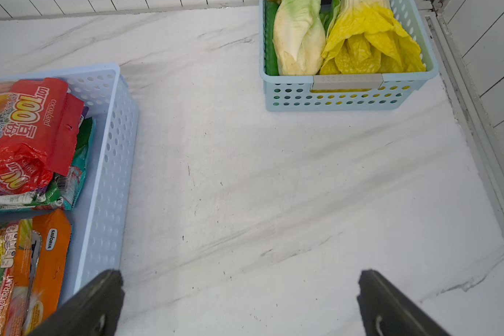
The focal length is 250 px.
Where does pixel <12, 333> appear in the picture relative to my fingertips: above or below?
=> below
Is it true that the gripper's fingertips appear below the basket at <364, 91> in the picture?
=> yes
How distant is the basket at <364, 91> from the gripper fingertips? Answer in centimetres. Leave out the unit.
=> 29.7
